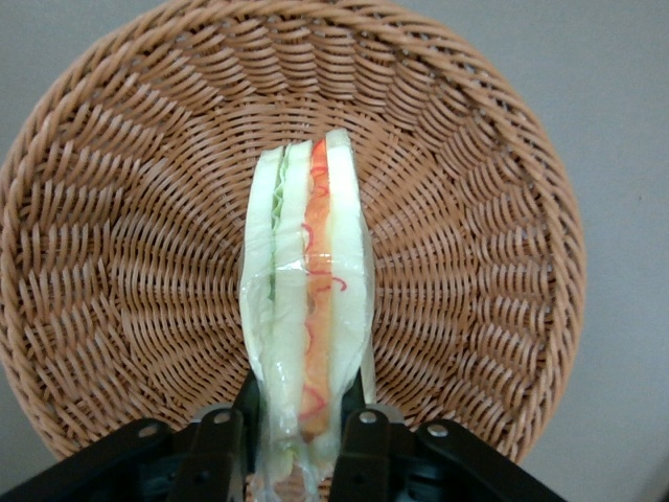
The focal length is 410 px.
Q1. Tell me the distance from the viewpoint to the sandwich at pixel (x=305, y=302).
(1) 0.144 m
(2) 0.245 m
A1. 1

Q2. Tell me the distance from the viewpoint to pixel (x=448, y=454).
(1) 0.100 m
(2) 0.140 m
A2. 1

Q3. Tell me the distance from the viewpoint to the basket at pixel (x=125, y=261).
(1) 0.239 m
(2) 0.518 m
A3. 1

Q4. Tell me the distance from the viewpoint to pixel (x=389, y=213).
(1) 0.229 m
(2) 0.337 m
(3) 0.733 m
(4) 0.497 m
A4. 1

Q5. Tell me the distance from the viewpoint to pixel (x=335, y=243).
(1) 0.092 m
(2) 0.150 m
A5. 2

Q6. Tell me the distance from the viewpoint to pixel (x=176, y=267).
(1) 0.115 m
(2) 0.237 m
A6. 2

